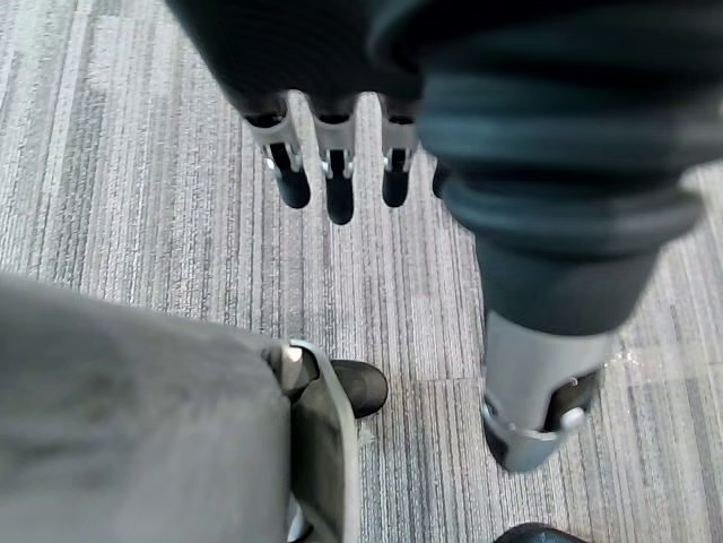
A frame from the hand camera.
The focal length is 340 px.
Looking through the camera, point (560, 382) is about 6.3 cm away.
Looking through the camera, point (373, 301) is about 42.5 cm away.
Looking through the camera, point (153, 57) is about 42.2 cm away.
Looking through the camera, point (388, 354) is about 41.5 cm away.
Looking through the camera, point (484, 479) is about 41.5 cm away.
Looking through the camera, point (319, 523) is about 8.5 cm away.
